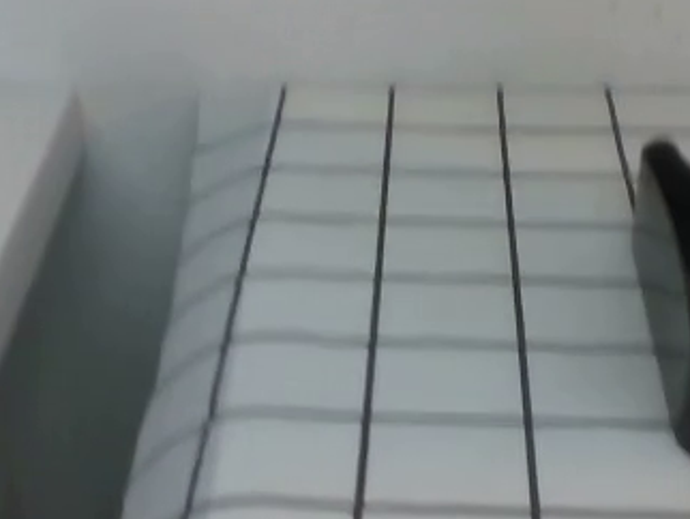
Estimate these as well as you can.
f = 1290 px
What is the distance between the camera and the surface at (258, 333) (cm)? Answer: 45.2
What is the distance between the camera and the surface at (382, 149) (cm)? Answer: 57.0
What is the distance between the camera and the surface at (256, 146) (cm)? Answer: 57.7
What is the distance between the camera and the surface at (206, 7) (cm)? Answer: 60.5
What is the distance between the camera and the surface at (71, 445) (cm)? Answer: 75.9
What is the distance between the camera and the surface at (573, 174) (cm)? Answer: 54.7
